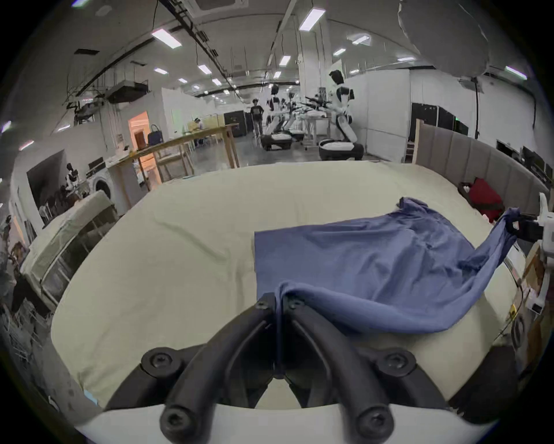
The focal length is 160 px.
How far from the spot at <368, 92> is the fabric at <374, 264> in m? about 3.57 meters
